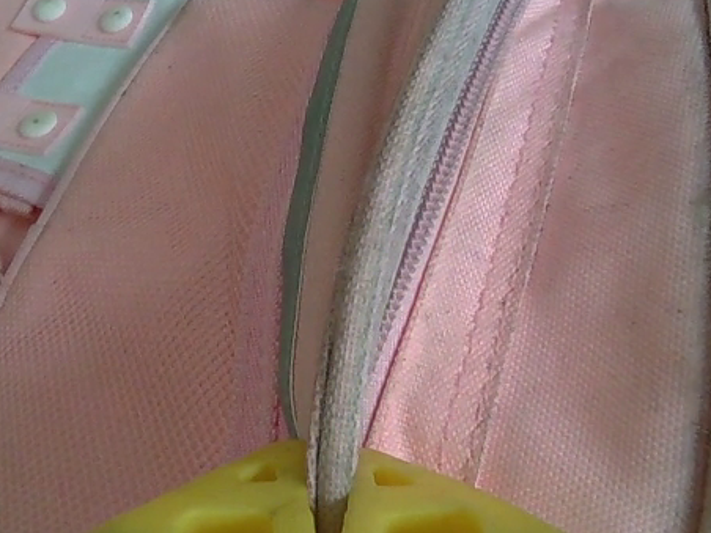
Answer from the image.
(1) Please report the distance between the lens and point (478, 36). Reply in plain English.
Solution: In camera coordinates, point (478, 36) has a depth of 10.9 centimeters.
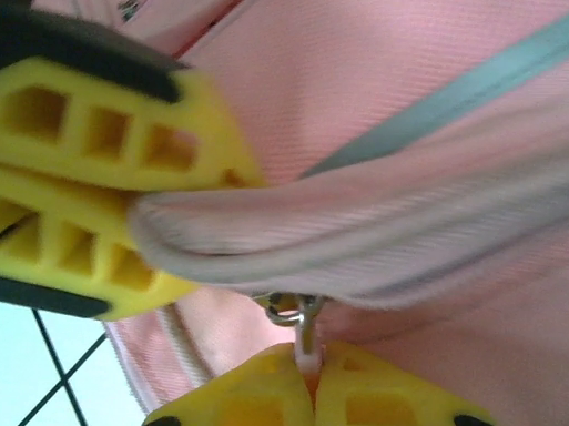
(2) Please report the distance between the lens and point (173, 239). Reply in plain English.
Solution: In camera coordinates, point (173, 239) has a depth of 8.9 centimeters.
